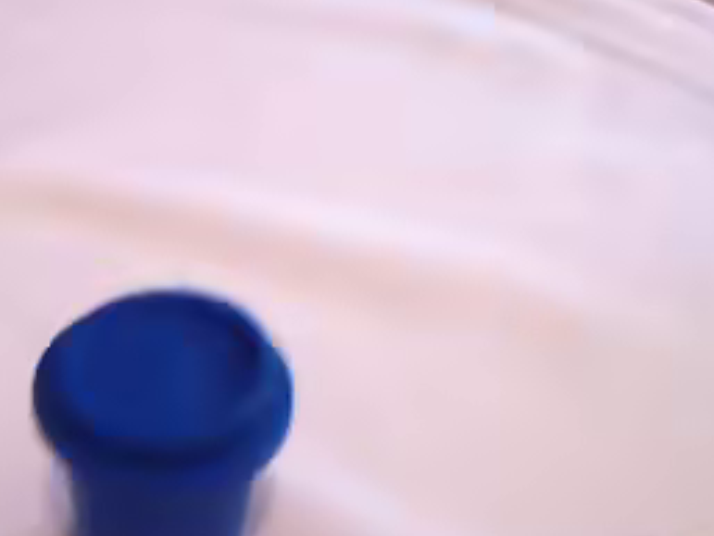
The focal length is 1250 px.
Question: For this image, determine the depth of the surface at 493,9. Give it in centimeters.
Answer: I'd say 35.7 cm.

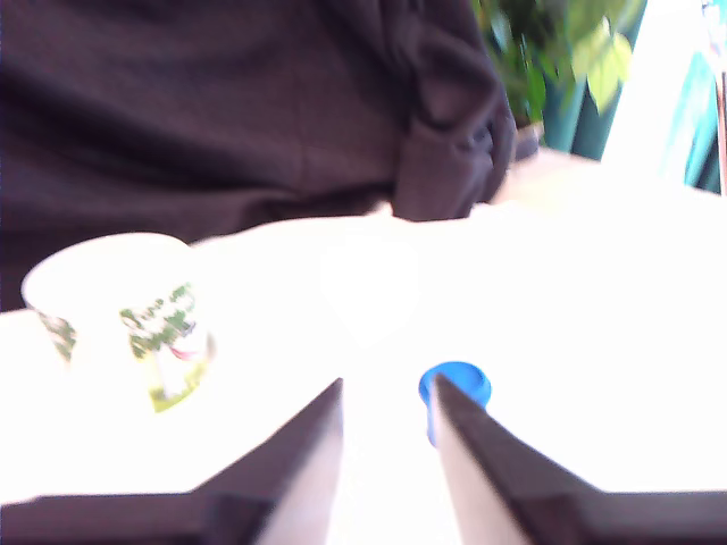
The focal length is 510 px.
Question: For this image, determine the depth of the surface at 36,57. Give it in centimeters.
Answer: I'd say 32.4 cm.

